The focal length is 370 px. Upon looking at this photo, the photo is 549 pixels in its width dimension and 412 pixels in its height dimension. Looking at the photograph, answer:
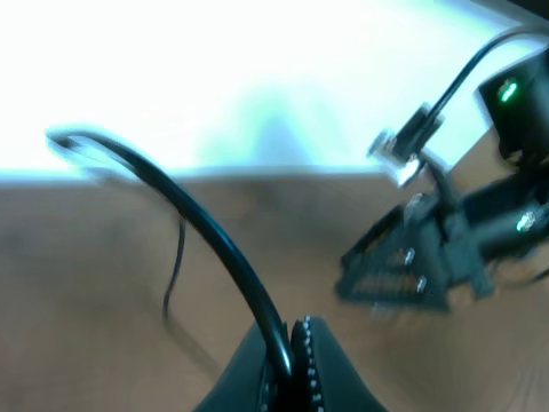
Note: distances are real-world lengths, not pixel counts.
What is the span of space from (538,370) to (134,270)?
0.71 m

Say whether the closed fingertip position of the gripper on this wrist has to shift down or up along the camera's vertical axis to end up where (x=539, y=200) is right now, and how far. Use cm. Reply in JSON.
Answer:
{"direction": "up", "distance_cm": 3.7}

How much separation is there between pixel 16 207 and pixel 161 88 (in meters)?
0.23

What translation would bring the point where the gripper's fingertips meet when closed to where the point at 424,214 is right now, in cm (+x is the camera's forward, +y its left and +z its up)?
(15.1, -9.8, 2.8)

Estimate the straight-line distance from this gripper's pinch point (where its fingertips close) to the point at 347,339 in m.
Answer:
0.48

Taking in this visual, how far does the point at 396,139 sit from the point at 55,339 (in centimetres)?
39.4

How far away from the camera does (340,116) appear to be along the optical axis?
0.67 meters

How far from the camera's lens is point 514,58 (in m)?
0.73

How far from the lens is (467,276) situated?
0.24 meters

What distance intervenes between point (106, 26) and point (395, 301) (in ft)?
1.31

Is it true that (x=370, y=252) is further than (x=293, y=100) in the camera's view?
No

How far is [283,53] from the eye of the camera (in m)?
0.52

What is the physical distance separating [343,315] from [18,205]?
18.35 inches

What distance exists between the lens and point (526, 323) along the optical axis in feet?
2.36

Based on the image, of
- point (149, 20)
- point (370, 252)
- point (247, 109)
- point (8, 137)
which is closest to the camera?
point (370, 252)

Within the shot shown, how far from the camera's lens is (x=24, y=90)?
1.395 feet

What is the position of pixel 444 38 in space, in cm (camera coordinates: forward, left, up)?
(61.7, -28.9, 28.5)

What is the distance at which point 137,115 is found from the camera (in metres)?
0.50

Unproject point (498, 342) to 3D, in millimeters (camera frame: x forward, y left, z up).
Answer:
(653, -406, -248)

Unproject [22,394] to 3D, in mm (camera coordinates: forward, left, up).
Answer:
(359, 239, -178)

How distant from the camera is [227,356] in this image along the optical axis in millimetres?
455

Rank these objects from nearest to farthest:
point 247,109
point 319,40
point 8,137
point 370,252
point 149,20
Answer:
point 370,252, point 149,20, point 8,137, point 319,40, point 247,109

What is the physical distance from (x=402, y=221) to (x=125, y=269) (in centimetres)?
36.5

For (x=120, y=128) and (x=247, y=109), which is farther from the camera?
(x=247, y=109)

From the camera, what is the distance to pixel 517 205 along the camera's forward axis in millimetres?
246

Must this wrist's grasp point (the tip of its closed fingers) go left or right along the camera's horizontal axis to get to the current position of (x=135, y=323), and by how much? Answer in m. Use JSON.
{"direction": "left", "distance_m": 0.165}

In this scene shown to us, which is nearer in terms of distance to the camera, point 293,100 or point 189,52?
point 189,52
